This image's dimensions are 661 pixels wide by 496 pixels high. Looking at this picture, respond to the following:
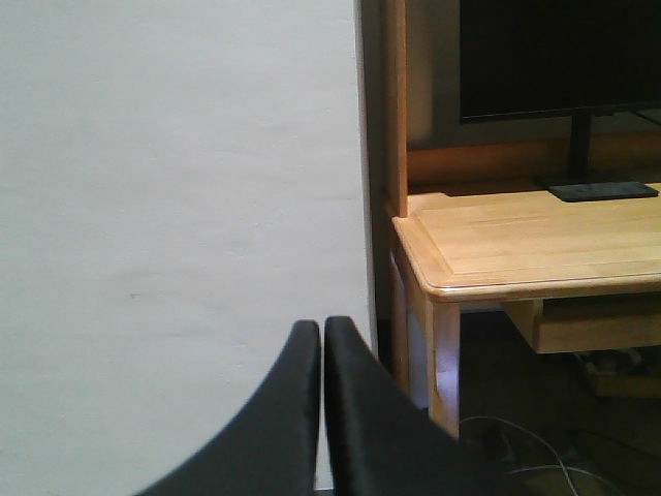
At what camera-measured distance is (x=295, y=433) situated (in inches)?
2.86

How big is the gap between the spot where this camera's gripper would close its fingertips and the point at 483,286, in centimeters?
58.1

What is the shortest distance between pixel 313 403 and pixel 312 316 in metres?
0.931

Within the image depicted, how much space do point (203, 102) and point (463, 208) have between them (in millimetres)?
506

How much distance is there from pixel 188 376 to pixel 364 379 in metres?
1.029

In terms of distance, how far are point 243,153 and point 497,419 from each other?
3.566ft

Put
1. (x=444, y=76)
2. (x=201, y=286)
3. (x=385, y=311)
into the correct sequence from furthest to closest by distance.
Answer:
1. (x=385, y=311)
2. (x=444, y=76)
3. (x=201, y=286)

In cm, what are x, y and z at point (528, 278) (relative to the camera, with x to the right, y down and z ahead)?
(27.0, 6.7, 67.1)

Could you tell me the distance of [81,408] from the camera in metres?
1.063

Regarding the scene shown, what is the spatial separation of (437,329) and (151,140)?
1.844 feet

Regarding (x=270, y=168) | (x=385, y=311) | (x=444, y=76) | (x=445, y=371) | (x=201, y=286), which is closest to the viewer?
(x=445, y=371)

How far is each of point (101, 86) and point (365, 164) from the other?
45.9 centimetres

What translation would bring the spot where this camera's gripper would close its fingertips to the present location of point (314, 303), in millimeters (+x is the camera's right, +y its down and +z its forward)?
(-12, 119, 872)

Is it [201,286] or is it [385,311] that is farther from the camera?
[385,311]

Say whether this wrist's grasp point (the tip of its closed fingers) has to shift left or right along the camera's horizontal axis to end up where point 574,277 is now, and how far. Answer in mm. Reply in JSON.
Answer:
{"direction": "right", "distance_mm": 326}

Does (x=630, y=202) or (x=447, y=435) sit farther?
(x=630, y=202)

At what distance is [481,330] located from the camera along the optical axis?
5.962ft

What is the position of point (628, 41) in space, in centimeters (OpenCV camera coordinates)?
(54.5, -32.7, 91.6)

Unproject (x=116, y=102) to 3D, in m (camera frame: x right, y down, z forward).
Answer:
(-0.339, -0.205, 0.856)

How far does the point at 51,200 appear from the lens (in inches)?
35.86

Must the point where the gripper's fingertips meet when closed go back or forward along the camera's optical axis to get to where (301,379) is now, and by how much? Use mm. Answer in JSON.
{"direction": "back", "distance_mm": 32}

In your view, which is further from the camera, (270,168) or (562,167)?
(562,167)

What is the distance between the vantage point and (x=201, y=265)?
3.152 feet

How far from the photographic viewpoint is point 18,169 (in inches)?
34.99

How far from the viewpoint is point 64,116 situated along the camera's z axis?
0.861 m

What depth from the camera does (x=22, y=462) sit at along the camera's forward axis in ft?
3.656

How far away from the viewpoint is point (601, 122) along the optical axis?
1134 mm
